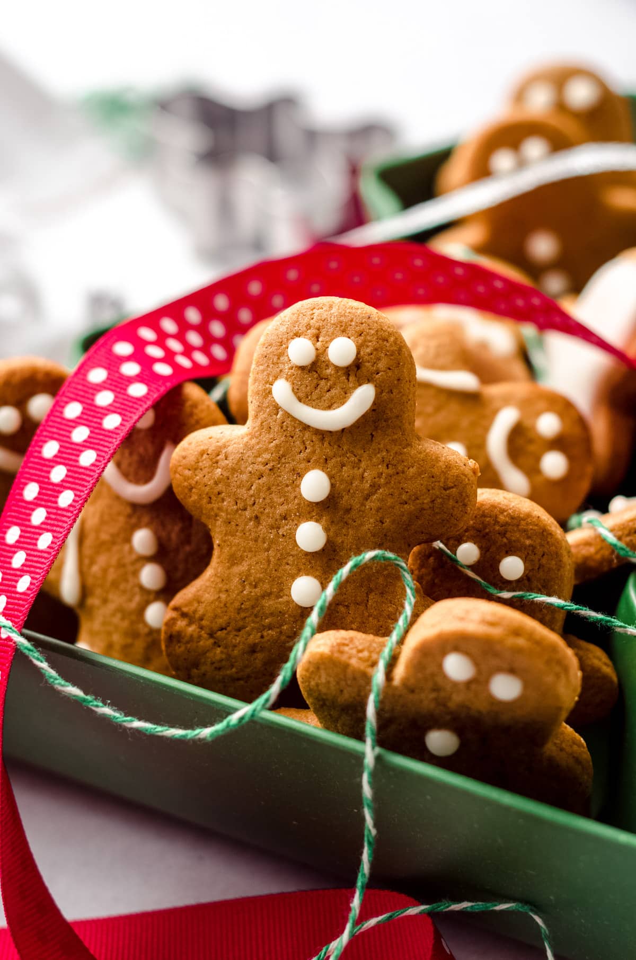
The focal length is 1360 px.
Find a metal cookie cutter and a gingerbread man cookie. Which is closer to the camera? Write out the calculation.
Metal cookie cutter: pixel (257, 173), depth ≈ 52.7 cm
Gingerbread man cookie: pixel (307, 495), depth ≈ 26.9 cm
Depths: 26.9 < 52.7
Closer to the camera: gingerbread man cookie
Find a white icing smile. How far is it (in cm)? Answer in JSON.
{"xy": [325, 416], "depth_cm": 26.7}
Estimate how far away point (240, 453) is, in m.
0.277
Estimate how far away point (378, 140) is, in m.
0.574
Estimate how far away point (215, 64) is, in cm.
66.5
